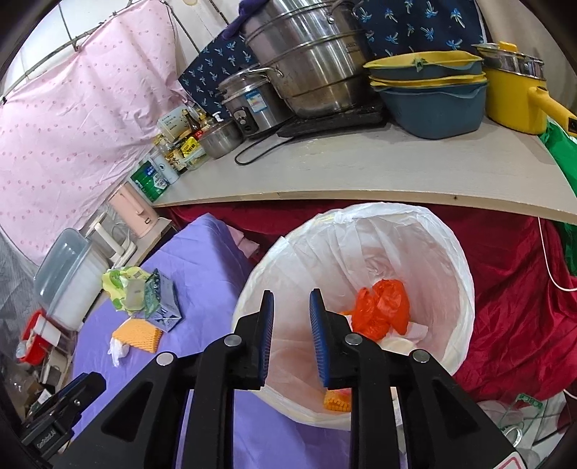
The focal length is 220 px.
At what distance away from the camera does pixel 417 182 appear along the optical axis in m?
0.245

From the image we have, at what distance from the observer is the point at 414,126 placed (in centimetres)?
30.5

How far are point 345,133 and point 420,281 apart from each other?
0.354 metres

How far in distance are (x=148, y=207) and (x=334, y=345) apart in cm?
102.3

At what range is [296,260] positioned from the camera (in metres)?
0.308

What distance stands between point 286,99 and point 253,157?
19.6 centimetres

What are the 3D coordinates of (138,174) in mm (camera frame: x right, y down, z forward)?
(-724, -322, 852)

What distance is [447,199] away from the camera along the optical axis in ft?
0.696

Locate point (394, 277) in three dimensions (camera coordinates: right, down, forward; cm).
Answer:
(14.9, 5.0, 29.3)

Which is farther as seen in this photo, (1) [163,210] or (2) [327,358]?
(1) [163,210]

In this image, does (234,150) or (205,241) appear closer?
(205,241)

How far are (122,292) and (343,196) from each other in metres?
0.500

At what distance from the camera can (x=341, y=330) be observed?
0.087 metres

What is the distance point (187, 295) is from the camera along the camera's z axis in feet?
1.171

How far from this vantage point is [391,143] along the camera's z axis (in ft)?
1.112

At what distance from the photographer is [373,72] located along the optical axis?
284mm

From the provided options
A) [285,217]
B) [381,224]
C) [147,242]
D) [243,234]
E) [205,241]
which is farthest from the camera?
[147,242]

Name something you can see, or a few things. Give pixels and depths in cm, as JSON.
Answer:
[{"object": "orange bag", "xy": [380, 312], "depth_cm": 24.9}]
